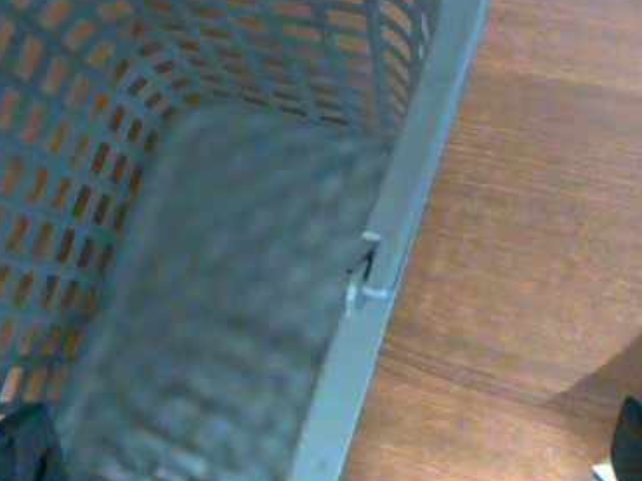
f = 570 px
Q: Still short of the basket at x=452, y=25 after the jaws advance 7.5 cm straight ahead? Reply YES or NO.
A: YES.
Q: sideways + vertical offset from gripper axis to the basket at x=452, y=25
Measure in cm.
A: The alignment correction needed for the basket at x=452, y=25 in the gripper's frame is 4.3 cm right and 5.0 cm up.
